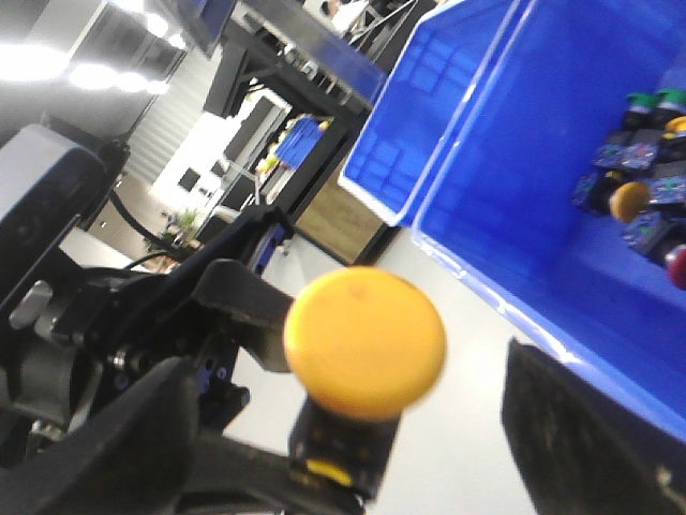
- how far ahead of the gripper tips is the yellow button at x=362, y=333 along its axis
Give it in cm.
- 0.9 centimeters
